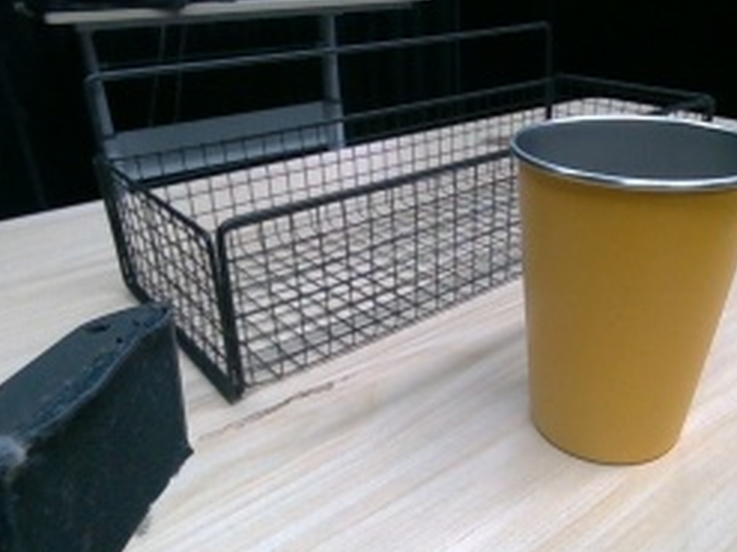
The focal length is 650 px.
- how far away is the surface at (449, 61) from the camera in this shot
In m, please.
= 2.818
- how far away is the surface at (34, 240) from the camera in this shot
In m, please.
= 0.475
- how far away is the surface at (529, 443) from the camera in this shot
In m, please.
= 0.247
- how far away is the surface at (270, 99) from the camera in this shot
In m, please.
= 2.473
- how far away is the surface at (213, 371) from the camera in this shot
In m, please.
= 0.302
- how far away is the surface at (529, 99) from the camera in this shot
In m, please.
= 1.652
